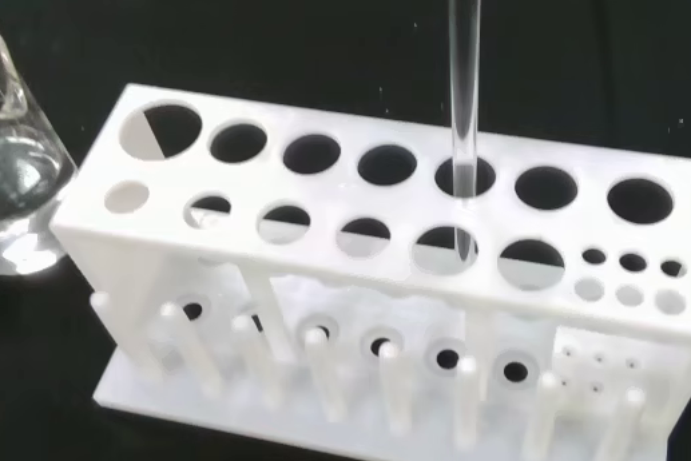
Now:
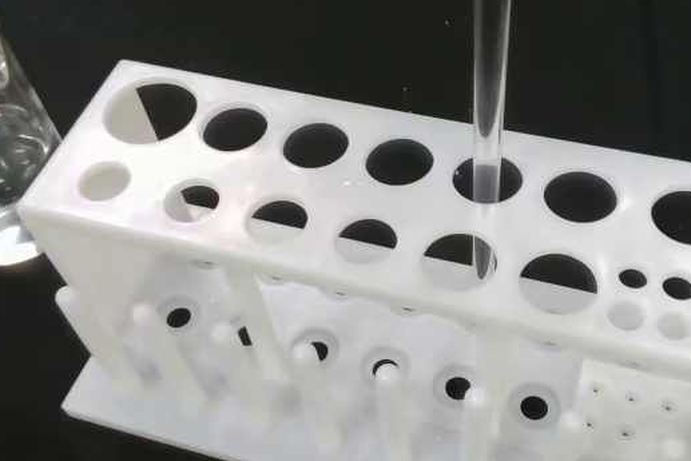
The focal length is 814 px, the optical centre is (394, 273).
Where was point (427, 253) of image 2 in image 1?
[416, 243]
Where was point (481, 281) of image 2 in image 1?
[464, 264]
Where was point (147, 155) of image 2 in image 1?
[162, 171]
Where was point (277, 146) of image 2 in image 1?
[277, 156]
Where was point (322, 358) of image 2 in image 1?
[328, 340]
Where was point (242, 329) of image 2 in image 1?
[254, 318]
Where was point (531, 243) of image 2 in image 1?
[505, 231]
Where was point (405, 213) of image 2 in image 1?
[396, 210]
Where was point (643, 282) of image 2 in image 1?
[603, 259]
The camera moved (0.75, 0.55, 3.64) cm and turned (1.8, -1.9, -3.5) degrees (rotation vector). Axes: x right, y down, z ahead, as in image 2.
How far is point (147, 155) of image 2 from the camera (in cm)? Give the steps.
Same point in image 1: (162, 171)
Lens distortion: small
With the camera's turn undone = (162, 171) rotated by (-1.8, 1.9, 3.5) degrees = (197, 185)
Parallax in x = 197 - 147 = 50 px
Pixels from centre = 197 - 394 = -197 px
Depth = (focal length * move right - pixels from centre * move ahead) / parallax = (814 * 0.75 - (-197) * 3.64) / 50 = (610.5 - (-717.08)) / 50 = 1327.58 / 50 = 26.6 cm
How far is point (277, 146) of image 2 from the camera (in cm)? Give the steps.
Same point in image 1: (277, 156)
Lens distortion: small
With the camera's turn undone = (277, 156) rotated by (-1.8, 1.9, 3.5) degrees = (311, 176)
Parallax in x = 311 - 277 = 34 px
Pixels from centre = 311 - 394 = -83 px
Depth = (focal length * move right - pixels from centre * move ahead) / parallax = (814 * 0.75 - (-83) * 3.64) / 34 = (610.5 - (-302.12)) / 34 = 912.62 / 34 = 26.8 cm
